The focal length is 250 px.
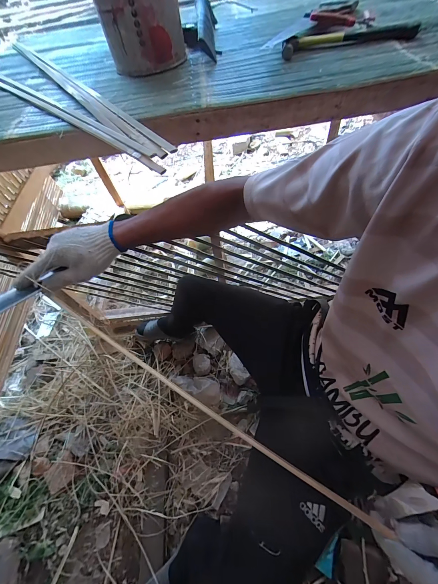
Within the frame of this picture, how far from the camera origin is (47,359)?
108.5cm

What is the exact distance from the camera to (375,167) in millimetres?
224

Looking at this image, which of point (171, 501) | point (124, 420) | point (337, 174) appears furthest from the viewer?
point (124, 420)

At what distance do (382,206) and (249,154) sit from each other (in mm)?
1702

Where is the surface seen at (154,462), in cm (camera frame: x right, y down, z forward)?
(-20.5, 54.6, 80.4)

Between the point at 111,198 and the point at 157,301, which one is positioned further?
the point at 111,198

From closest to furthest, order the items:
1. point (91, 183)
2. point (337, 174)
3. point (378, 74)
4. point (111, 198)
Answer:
point (337, 174) → point (378, 74) → point (111, 198) → point (91, 183)

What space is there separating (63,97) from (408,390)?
2.642ft

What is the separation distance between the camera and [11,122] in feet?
1.67

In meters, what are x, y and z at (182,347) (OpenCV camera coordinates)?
(-0.154, 0.232, 1.055)

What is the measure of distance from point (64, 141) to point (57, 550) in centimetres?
106.6

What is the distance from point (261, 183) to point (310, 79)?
0.30m

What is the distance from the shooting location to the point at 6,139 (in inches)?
18.84

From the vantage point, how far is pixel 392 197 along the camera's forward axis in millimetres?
215

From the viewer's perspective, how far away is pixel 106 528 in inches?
29.63

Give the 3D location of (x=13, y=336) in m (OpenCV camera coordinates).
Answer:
(-0.915, 0.199, 1.120)

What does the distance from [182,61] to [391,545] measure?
935mm

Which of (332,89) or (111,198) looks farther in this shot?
(111,198)

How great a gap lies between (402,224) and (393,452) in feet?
1.11

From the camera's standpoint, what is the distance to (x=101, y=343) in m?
1.08

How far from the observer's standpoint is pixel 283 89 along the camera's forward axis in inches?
18.00

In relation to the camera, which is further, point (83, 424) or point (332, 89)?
point (83, 424)

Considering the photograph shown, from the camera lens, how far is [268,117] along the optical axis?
45.6cm
